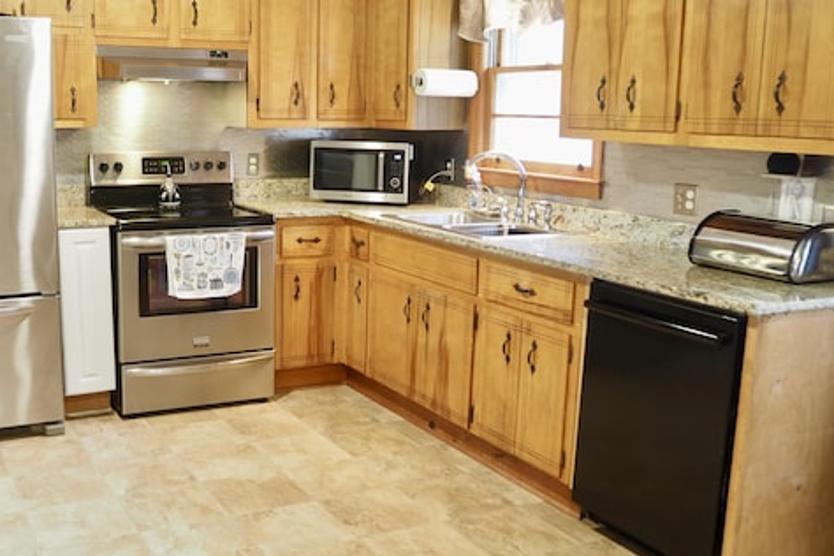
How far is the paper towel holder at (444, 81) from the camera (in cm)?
457.4
